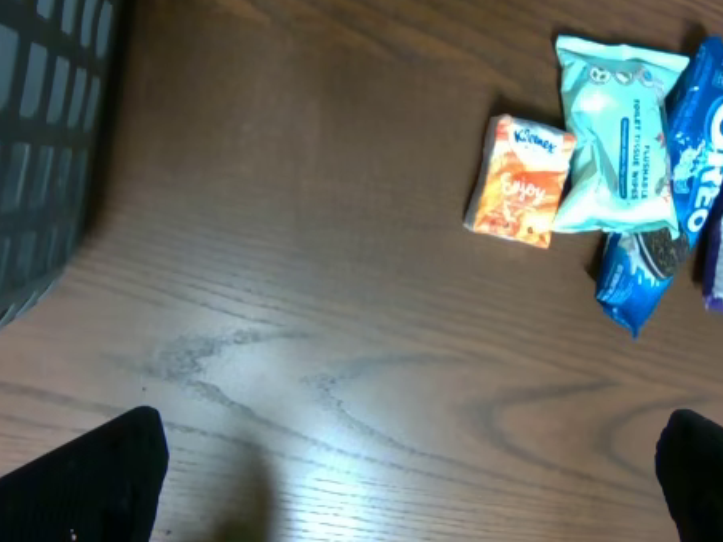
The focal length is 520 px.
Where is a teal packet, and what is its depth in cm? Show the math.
Pixel: (619, 77)
Edges: (614, 230), (622, 44)
Span in pixels = sqrt((622 - 614)^2 + (230 - 44)^2) = 186 px
Physical span ≈ 11.7 cm
Distance = focal length * physical span / span in pixels = 520 * 11.7 / 186 = 32.7 cm
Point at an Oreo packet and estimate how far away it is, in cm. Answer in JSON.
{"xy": [645, 255], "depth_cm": 33.4}
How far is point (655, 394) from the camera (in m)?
0.38
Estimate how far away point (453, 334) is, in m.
0.35
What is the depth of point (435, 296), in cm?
34.5
